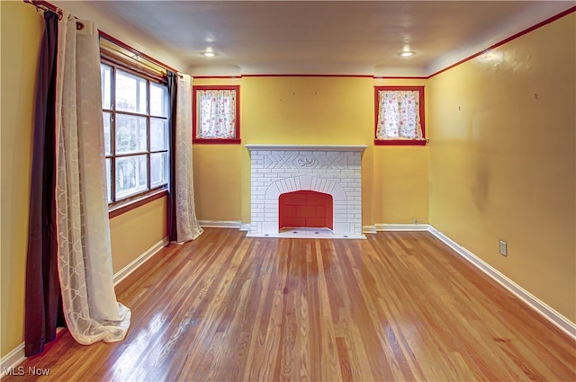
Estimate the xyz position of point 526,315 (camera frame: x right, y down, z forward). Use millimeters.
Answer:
(1767, 929, 2518)

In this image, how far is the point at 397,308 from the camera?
8.65 feet

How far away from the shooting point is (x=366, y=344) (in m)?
2.16

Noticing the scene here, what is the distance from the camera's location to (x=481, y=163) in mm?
3465

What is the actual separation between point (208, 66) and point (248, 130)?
107 cm

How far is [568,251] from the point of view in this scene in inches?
91.2

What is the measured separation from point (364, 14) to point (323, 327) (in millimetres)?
2475

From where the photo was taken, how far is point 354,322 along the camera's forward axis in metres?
2.44

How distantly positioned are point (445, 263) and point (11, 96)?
12.8ft

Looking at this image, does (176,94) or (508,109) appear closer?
(508,109)

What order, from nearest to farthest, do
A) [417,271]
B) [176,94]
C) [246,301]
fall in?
[246,301]
[417,271]
[176,94]

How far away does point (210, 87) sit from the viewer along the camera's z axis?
4996 millimetres

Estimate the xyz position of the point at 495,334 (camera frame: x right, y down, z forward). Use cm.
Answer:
(138, 96, 226)

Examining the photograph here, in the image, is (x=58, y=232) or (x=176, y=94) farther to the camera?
(x=176, y=94)

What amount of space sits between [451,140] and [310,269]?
2392 mm

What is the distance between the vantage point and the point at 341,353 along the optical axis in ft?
6.76

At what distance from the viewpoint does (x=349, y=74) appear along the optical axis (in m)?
4.74

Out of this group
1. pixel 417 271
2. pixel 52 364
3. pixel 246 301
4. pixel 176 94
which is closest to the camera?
pixel 52 364

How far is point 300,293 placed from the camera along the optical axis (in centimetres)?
293

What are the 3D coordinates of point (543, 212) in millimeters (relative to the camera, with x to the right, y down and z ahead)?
(1918, 162, 2549)

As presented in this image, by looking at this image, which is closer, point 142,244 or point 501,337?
point 501,337

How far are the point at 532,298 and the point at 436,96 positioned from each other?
293 centimetres

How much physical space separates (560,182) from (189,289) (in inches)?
118
